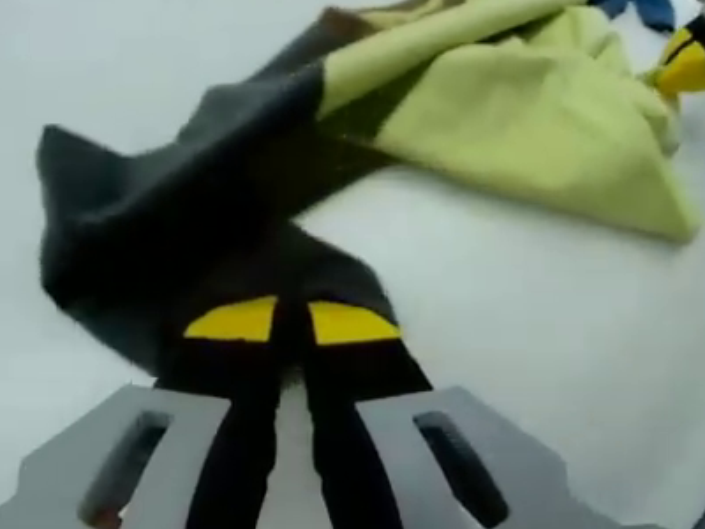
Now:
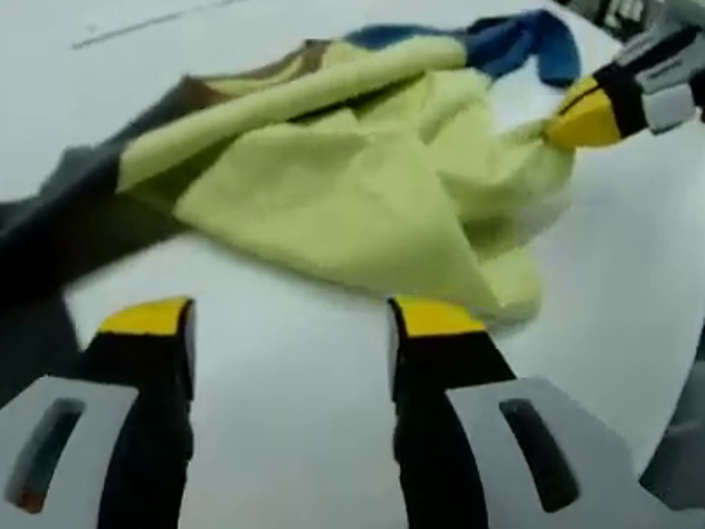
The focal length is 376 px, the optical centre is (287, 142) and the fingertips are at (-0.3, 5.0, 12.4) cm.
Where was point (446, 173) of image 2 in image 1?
[629, 97]
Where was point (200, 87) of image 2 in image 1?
[348, 19]
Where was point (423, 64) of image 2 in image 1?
out of view
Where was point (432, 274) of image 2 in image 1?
[639, 195]
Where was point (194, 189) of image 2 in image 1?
[398, 113]
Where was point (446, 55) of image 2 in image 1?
out of view
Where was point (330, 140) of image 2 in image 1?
[525, 61]
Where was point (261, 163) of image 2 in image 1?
[466, 83]
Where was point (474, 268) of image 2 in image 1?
[670, 189]
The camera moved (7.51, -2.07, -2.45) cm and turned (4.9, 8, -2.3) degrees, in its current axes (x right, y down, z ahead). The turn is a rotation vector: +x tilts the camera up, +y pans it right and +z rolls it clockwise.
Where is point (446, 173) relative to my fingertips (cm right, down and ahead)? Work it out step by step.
In image 1: (629, 97)
Lens distortion: too large to triangulate
Depth ≈ 18.2 cm
Right of the camera ≈ 8.3 cm
Down from the camera ≈ 1.6 cm
From the fingertips = (right, down, depth) − fingertips = (8.3, 1.6, 18.2) − (-0.3, 5.0, 12.4) = (8.6, -3.4, 5.8) cm
Between the fingers? no
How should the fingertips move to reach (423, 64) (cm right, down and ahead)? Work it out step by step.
In image 1: out of view, so can't triangulate
Depth ≈ 27.4 cm
Right of the camera ≈ 10.6 cm
Down from the camera ≈ -6.1 cm
From the fingertips = (right, down, depth) − fingertips = (10.6, -6.1, 27.4) − (-0.3, 5.0, 12.4) = (10.9, -11.1, 15.0) cm
Between the fingers? no
